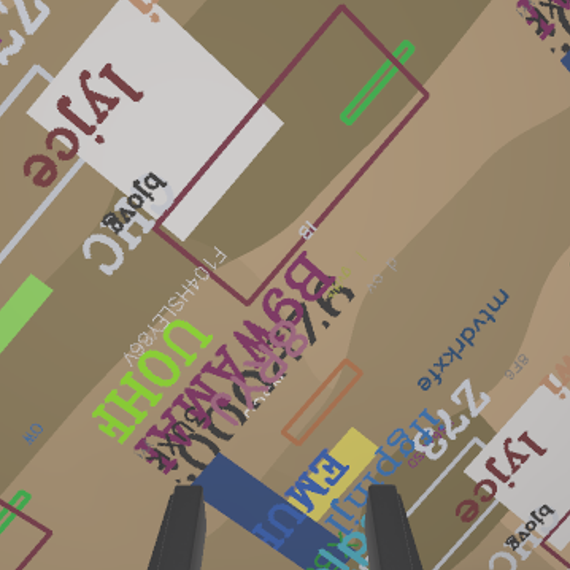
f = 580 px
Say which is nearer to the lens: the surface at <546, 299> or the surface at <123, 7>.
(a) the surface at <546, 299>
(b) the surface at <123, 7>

(b)

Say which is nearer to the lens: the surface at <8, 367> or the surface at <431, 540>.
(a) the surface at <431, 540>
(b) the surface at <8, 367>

(b)

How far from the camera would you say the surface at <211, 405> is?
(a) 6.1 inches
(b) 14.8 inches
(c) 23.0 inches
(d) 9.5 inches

(a)

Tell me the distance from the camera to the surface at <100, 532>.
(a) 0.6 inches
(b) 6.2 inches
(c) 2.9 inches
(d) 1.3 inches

(b)

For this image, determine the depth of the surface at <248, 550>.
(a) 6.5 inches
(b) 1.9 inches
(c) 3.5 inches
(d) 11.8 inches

(a)

